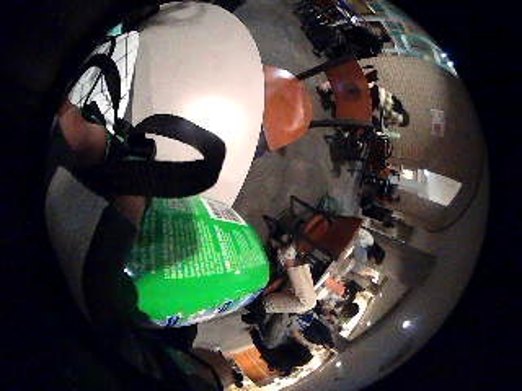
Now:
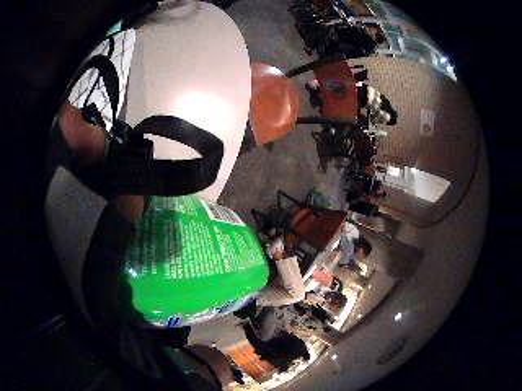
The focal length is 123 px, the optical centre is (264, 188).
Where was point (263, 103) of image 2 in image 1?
[275, 107]
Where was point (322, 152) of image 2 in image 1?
[335, 156]
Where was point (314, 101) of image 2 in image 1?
[325, 104]
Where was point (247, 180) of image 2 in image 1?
[260, 185]
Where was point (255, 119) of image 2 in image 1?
[268, 123]
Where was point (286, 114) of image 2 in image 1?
[298, 118]
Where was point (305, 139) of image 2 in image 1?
[318, 142]
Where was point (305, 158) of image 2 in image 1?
[319, 163]
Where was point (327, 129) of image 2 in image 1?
[339, 132]
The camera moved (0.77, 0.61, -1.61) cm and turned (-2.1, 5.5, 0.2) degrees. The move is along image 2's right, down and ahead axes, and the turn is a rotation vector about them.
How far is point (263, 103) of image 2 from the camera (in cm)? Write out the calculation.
Match in image 1: (275, 107)
Lens distortion: too large to triangulate
Estimated depth ≈ 54.8 cm
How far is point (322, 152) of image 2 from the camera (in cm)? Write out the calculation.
Match in image 1: (335, 156)
Lens distortion: too large to triangulate
Estimated depth ≈ 176.7 cm
